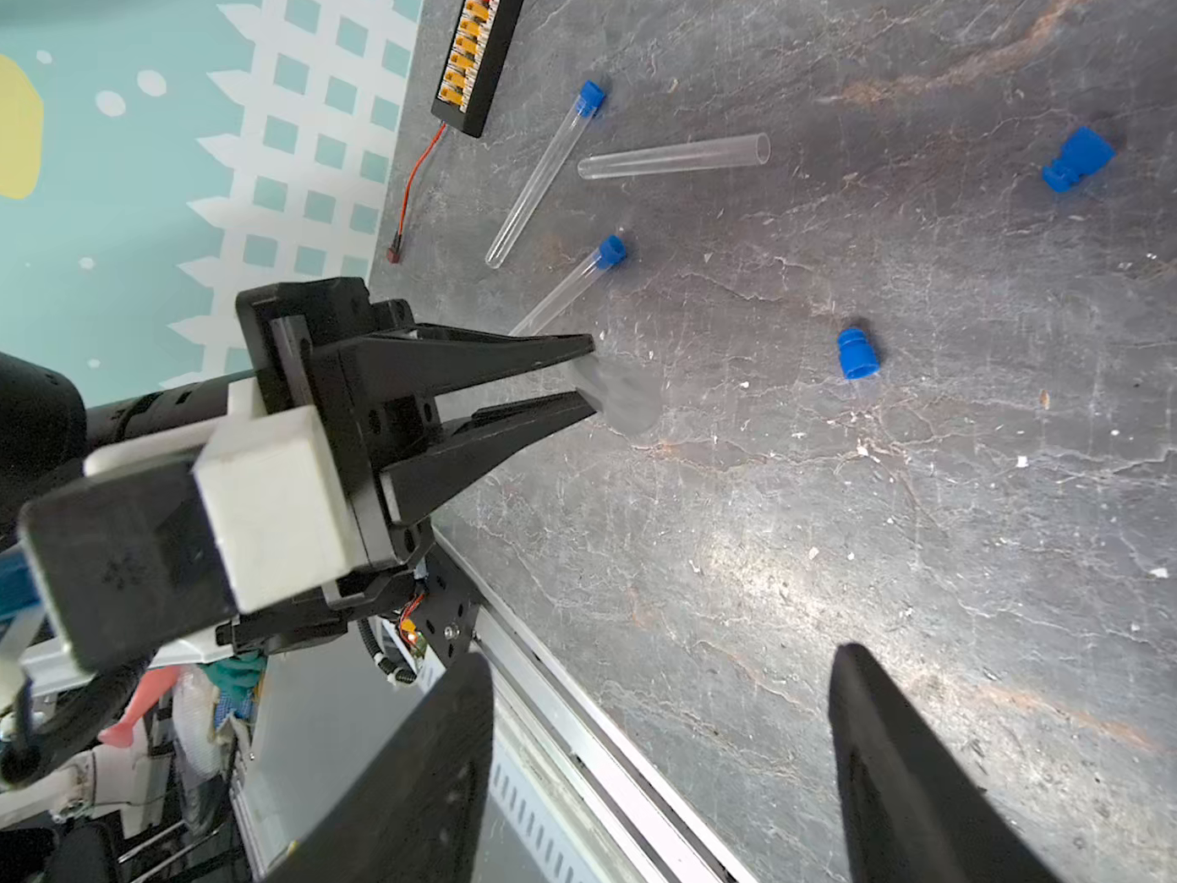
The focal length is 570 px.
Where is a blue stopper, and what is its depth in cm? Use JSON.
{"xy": [1086, 151], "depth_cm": 21.6}
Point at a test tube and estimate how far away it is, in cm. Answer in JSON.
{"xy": [590, 99], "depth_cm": 40.4}
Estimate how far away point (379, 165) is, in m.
0.692
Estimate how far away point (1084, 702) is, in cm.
21.4
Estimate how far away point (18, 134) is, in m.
0.483
